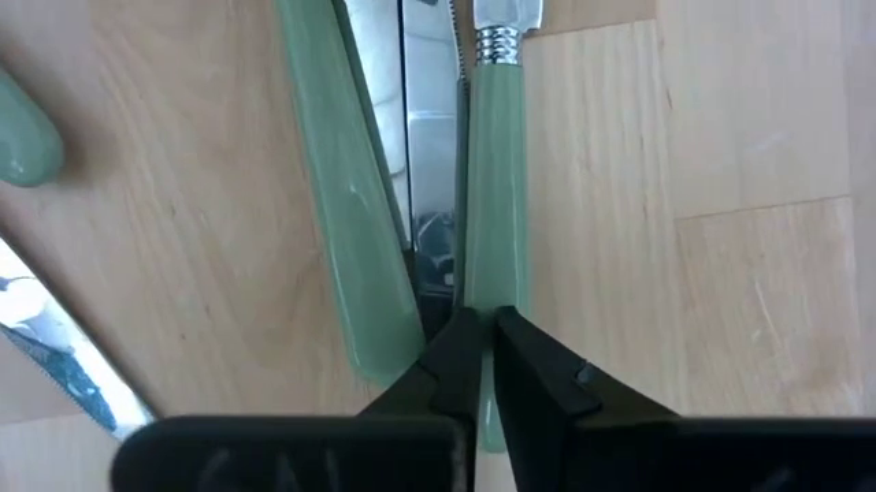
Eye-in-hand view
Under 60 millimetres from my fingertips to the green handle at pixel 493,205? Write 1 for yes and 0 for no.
1

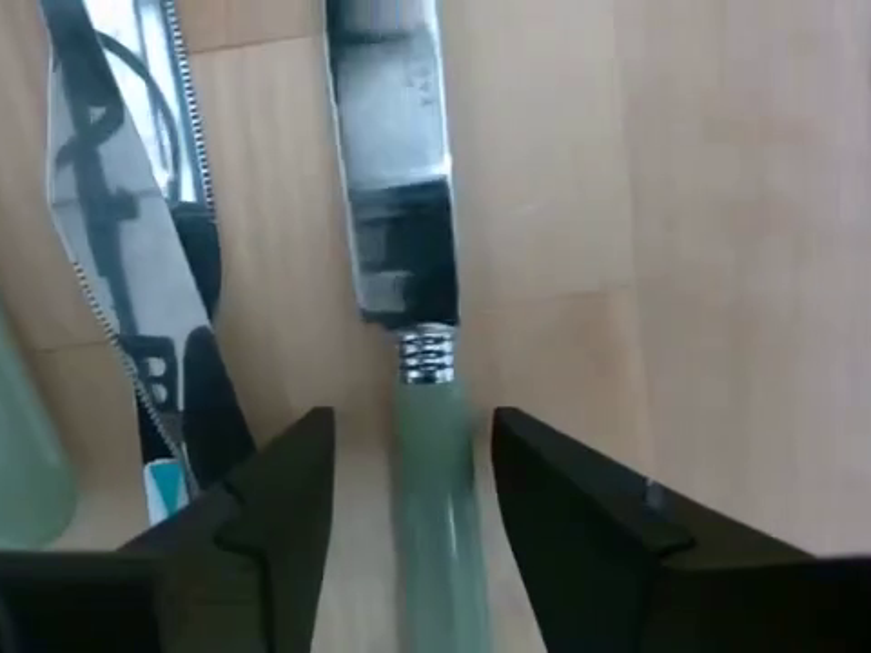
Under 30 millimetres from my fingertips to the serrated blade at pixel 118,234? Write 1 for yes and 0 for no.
0

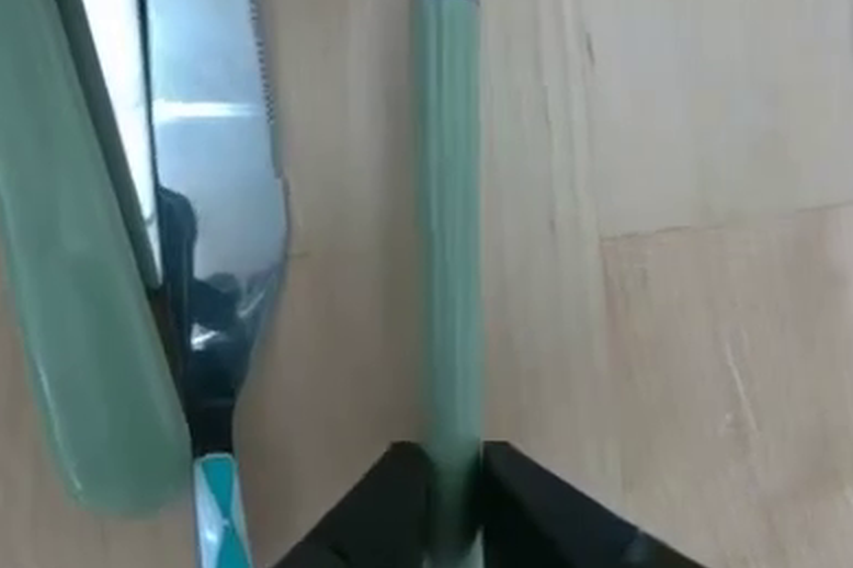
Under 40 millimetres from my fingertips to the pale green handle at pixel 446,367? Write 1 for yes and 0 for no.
1

